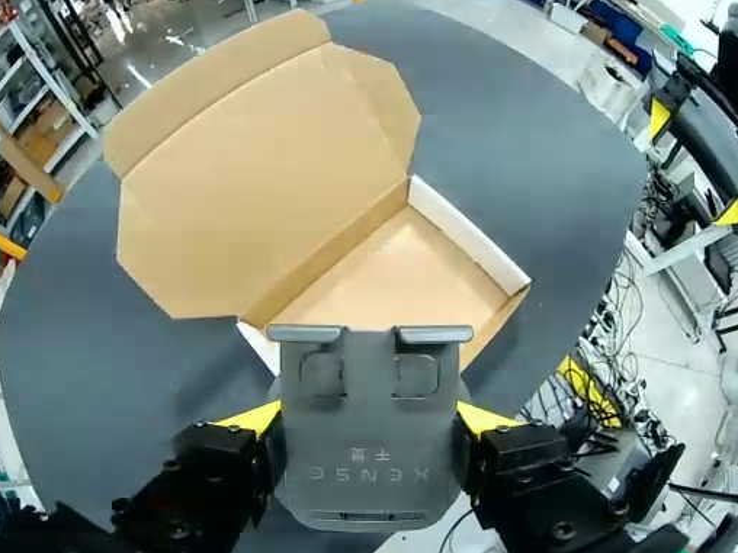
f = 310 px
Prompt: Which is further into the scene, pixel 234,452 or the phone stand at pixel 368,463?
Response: phone stand at pixel 368,463

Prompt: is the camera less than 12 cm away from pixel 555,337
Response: no

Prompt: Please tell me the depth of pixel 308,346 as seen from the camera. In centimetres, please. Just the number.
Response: 9.3

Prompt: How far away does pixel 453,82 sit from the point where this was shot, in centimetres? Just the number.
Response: 36.8

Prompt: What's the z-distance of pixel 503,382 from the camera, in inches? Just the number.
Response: 9.4

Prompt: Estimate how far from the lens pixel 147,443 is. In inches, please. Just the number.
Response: 8.5

